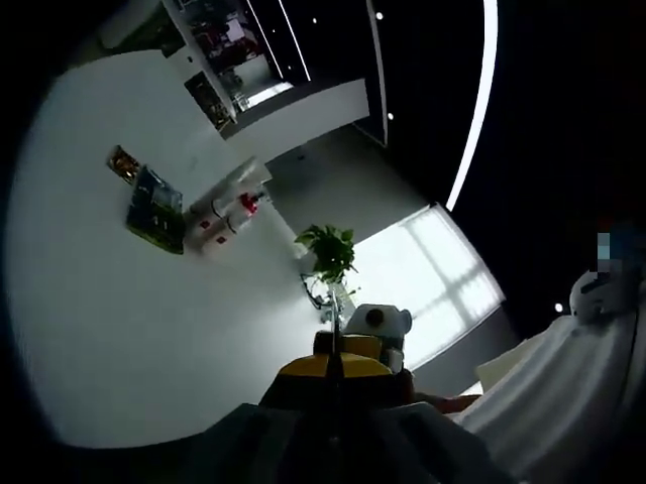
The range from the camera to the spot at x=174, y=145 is 363 millimeters.
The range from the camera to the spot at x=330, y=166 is 3265 millimeters.
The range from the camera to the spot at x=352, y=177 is 3134 millimeters.
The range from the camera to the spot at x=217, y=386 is 205 millimeters.
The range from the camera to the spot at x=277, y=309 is 567 millimeters.
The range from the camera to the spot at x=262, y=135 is 2366 millimeters.
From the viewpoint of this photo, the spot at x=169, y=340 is 176 millimeters away.
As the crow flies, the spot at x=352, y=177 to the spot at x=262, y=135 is 1487 millimeters.
